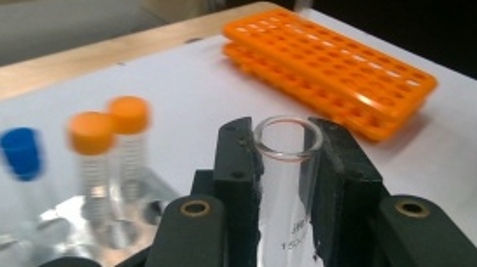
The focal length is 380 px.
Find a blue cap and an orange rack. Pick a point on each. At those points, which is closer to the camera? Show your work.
Blue cap: pixel (18, 140), depth ≈ 15.6 cm
Orange rack: pixel (357, 86), depth ≈ 40.0 cm
Comparison: 15.6 < 40.0
Closer to the camera: blue cap
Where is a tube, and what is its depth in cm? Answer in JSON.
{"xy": [289, 138], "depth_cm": 10.4}
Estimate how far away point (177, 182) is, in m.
0.33
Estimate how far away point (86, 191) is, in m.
0.18
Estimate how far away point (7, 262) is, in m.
0.17
